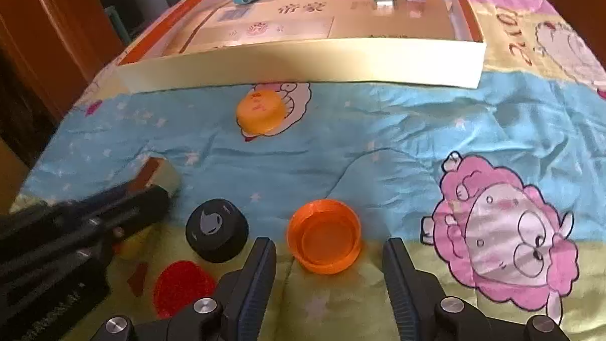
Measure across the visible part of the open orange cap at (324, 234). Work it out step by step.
Actual span ≈ 3.3 cm
Opposite edges: (301, 207), (350, 266)
Span in pixels = √((350 − 301)² + (266 − 207)²) = 77 px
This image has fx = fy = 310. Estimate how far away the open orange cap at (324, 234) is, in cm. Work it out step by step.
Depth = focal length × actual span / span in pixels = 310 × 3.3 / 77 = 13.3 cm
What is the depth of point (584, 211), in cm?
11.9
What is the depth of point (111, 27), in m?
0.313
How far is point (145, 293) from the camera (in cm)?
12.8
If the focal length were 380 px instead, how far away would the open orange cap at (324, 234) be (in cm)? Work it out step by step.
Depth = focal length × actual span / span in pixels = 380 × 3.3 / 77 = 16.3 cm
